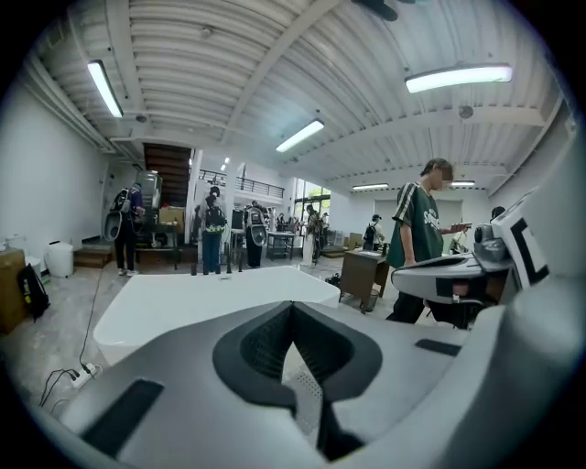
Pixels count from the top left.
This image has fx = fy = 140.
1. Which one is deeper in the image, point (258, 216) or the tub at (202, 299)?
point (258, 216)
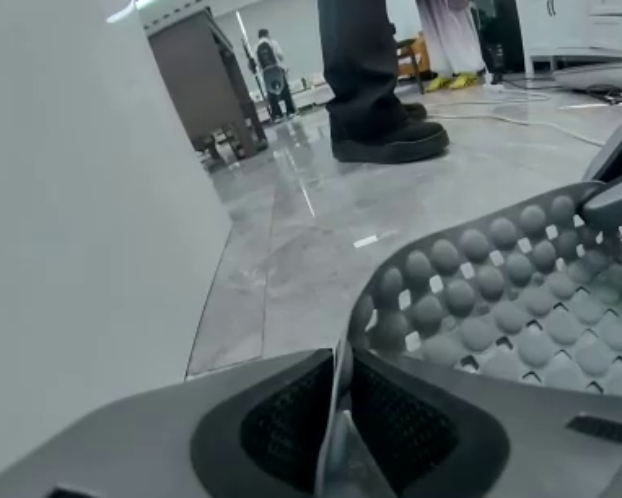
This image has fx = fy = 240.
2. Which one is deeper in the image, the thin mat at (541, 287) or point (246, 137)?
point (246, 137)
